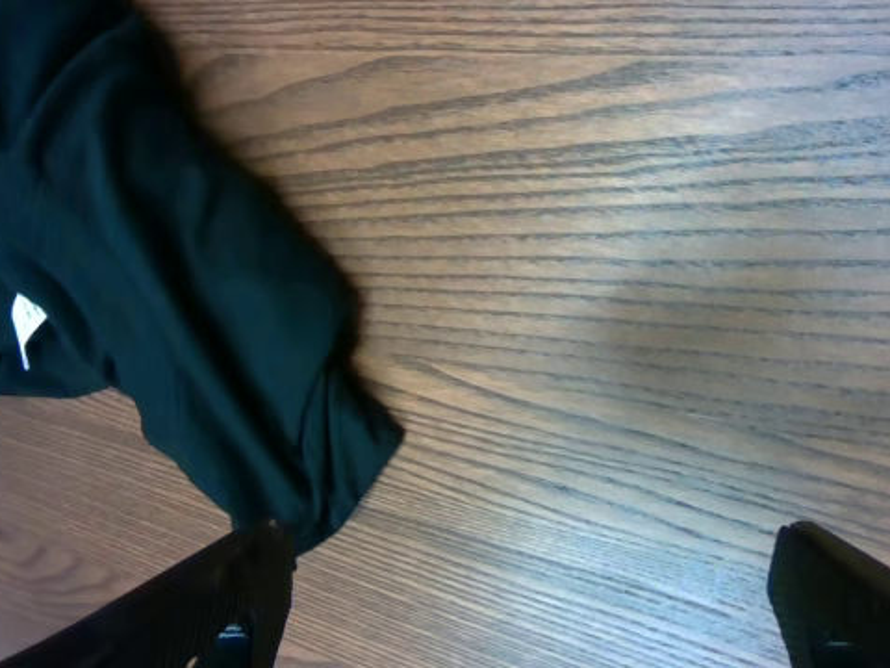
**The gripper should point straight at the black garment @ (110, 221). How far must it move in each in-plane direction? Use cm. Positive means right and up.**
[-17.2, +1.1]

